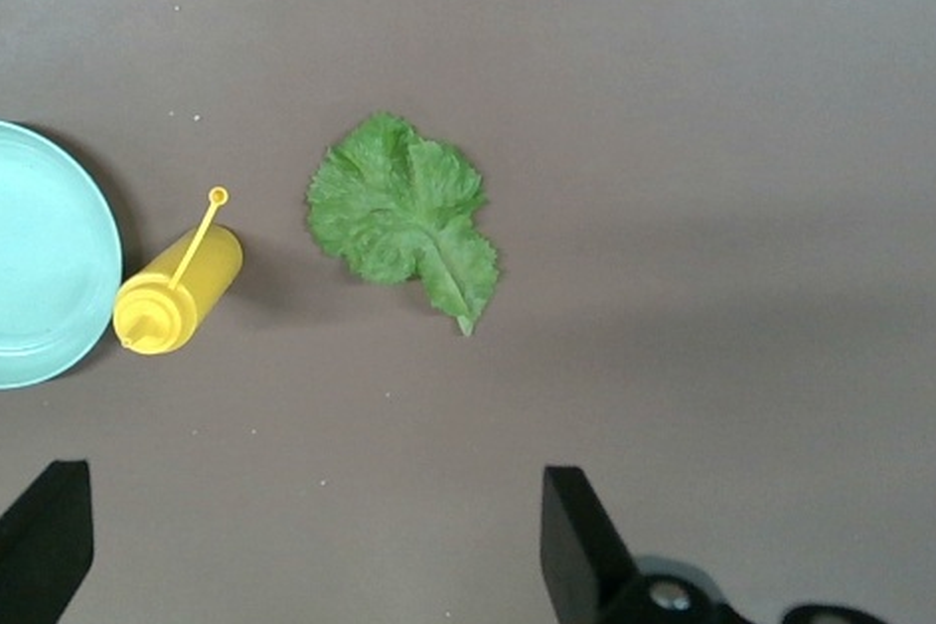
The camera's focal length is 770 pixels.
Suppose the image were accidentally flipped horizontally. Would the yellow squeeze bottle at x=167, y=299 then show up to the right or left of the lettuce leaf?
right
If you tore the picture into two strips with a vertical tear separating the lettuce leaf from the yellow squeeze bottle at x=167, y=299, which strip would the lettuce leaf be on, the left or right strip?
right
A curtain is lowered over the photo from its top edge. Which of the lettuce leaf or the yellow squeeze bottle at x=167, y=299 gets covered first?
the lettuce leaf
